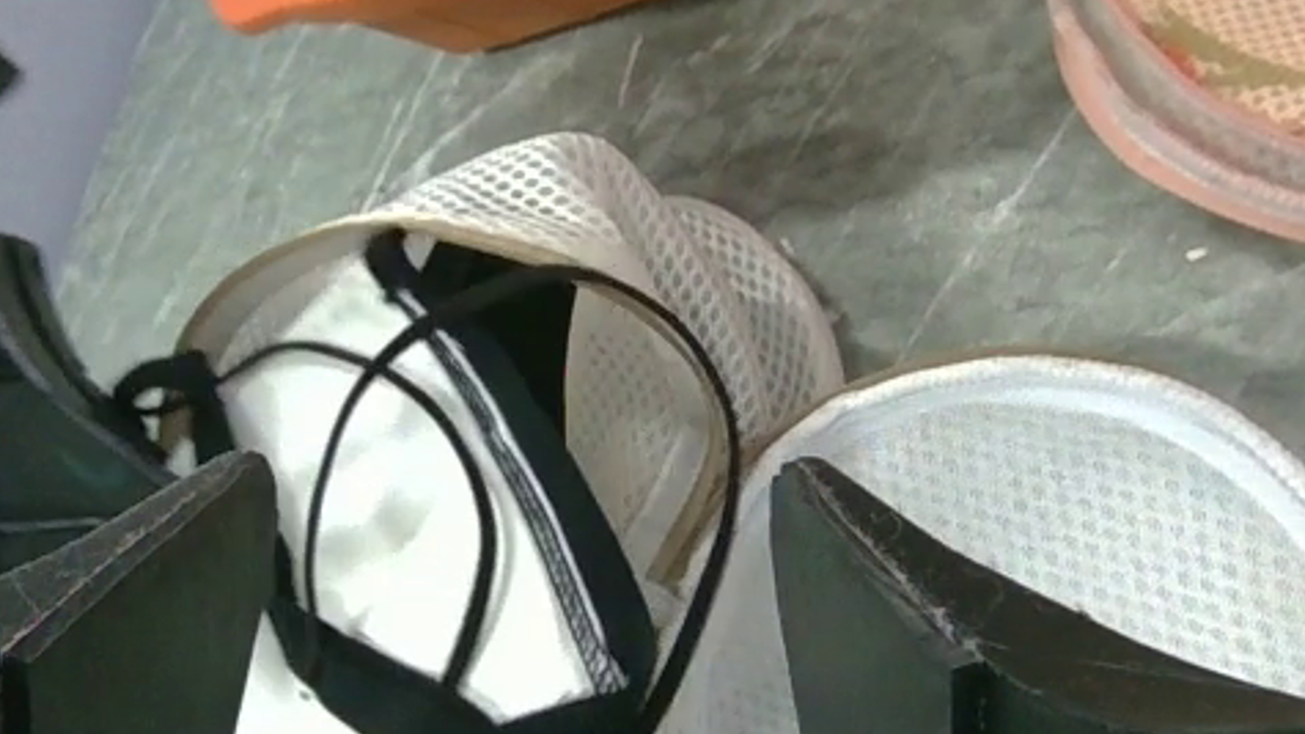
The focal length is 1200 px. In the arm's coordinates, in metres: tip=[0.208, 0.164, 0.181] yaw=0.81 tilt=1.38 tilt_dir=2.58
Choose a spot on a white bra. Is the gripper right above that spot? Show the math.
White bra: at (413, 498)
Where the gripper would land: (1110, 648)
Error right in the picture ≈ -0.115 m
Error up in the picture ≈ 0.035 m
Picture right, in the arm's axes = (cos(yaw), sin(yaw)) = (cos(0.81), sin(0.81)) = (0.689, 0.724)
Picture up, in the arm's axes = (-sin(yaw), cos(yaw)) = (-0.724, 0.689)
Move = error right × picture right + error up × picture up = -0.115 × (0.689, 0.724) + 0.035 × (-0.724, 0.689) = (-0.105, -0.059) m
Target = tip + move = (0.208, 0.164) + (-0.105, -0.059) = (0.103, 0.105) m
Distance to move = √((-0.105)² + (-0.059)²) = 0.120 m
Lined up (within 0.02 m)? 0.120 ≥ 0.02, so no
